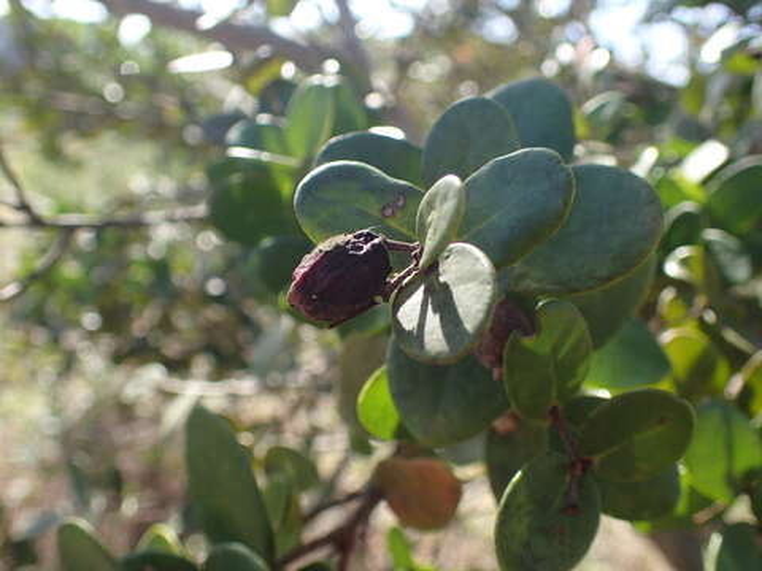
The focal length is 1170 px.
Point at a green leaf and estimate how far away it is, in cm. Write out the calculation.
Location: (224, 484)
Edge pixels: (194, 408), (267, 559)
Size in pixels = √((267 - 194)² + (559 - 408)²) = 168 px
Actual size ≈ 4.3 cm
Depth = focal length · actual size / size in pixels = 1170 · 4.3 / 168 = 29.9 cm
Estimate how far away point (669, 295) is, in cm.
33.2
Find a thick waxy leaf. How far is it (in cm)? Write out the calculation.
Location: (594, 235)
Edge pixels: (531, 292), (648, 186)
Size in pixels = √((648 - 531)² + (292 - 186)²) = 158 px
Actual size ≈ 3.0 cm
Depth = focal length · actual size / size in pixels = 1170 · 3.0 / 158 = 22.2 cm
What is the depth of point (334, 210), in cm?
21.9
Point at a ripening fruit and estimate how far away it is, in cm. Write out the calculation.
Location: (340, 278)
Edge pixels: (296, 308), (384, 245)
Size in pixels = √((384 - 296)² + (308 - 245)²) = 108 px
Actual size ≈ 1.9 cm
Depth = focal length · actual size / size in pixels = 1170 · 1.9 / 108 = 20.6 cm
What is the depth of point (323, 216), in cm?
22.1
